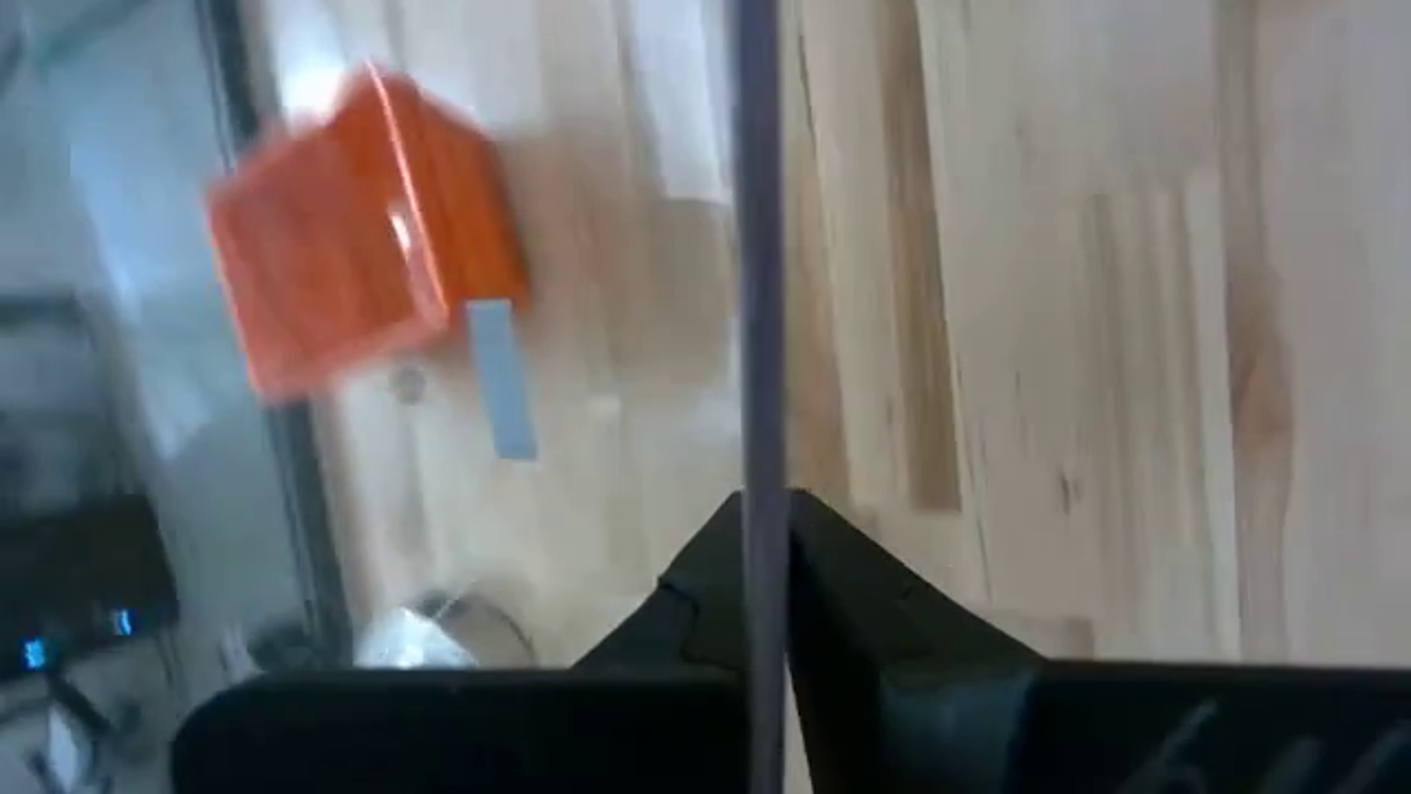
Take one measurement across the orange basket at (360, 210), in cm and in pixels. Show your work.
Physical size ≈ 12.5 cm
Opposite edges: (314, 128), (406, 348)
Size in pixels = √((406 − 314)² + (348 − 128)²) = 238 px
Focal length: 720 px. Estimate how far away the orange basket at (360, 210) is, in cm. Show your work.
Distance from the camera = focal length × physical size / size in pixels = 720 × 12.5 / 238 = 37.8 cm
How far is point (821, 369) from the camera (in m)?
0.304
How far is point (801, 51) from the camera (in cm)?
28.6
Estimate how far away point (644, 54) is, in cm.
31.8
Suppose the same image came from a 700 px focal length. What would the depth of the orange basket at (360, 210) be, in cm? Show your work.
Distance from the camera = focal length × physical size / size in pixels = 700 × 12.5 / 238 = 36.8 cm
